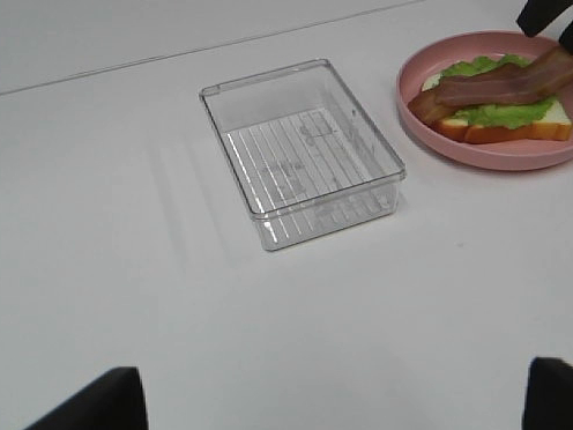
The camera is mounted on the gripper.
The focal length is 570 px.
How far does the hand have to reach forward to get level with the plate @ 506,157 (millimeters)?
around 401 millimetres

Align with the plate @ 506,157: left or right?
right

